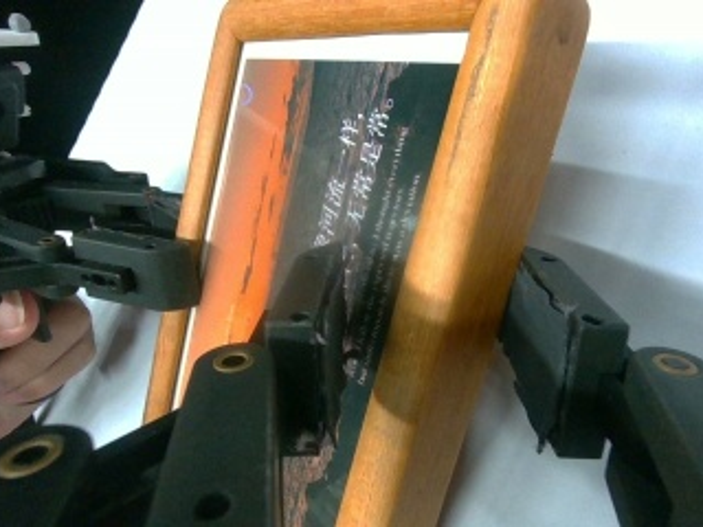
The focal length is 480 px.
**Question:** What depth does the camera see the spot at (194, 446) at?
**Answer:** 5.5 centimetres.

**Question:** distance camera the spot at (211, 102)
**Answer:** 15.9 centimetres.

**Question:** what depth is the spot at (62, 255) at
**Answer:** 16.6 centimetres.

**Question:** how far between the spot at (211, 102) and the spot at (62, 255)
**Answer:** 7.2 centimetres.

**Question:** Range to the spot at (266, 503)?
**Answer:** 4.7 centimetres.

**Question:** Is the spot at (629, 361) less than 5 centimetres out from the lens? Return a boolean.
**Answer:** False

